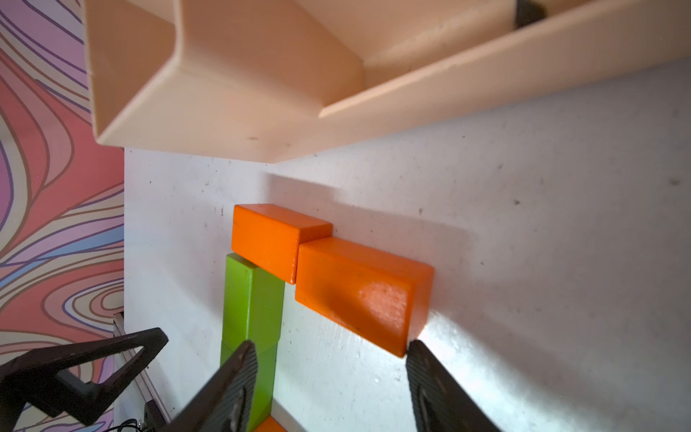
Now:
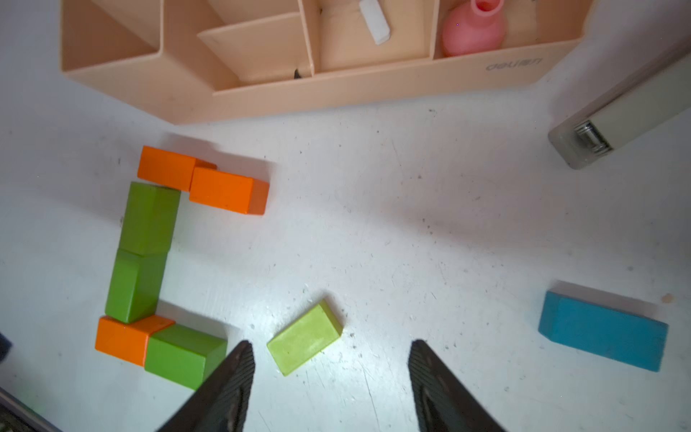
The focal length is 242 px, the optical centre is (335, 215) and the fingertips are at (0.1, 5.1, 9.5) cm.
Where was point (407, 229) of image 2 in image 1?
out of view
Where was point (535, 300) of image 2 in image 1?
out of view
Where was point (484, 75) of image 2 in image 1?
out of view
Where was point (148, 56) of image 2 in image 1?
[162, 72]
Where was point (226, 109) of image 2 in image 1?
[343, 131]
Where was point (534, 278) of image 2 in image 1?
out of view
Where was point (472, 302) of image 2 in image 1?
out of view
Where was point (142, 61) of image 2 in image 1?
[159, 85]
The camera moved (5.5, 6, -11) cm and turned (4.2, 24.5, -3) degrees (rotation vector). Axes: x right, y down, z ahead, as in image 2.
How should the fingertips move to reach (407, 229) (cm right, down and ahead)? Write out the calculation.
Match in image 1: out of view, so can't triangulate
Depth by eye ≈ 20.1 cm
Right of the camera ≈ 6.0 cm
Down from the camera ≈ 1.0 cm
From the fingertips = (right, down, depth) − fingertips = (6.0, 1.0, 20.1) − (0.1, 5.1, 9.5) = (5.9, -4.1, 10.6) cm
Would closing now pinch that exact spot? no
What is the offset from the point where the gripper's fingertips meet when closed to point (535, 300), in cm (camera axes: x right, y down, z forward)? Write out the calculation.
Match in image 1: out of view, so can't triangulate
Depth by eye ≈ 18.0 cm
Right of the camera ≈ 15.0 cm
Down from the camera ≈ 5.9 cm
From the fingertips = (right, down, depth) − fingertips = (15.0, 5.9, 18.0) − (0.1, 5.1, 9.5) = (14.9, 0.8, 8.5) cm
Would closing now pinch that exact spot? no
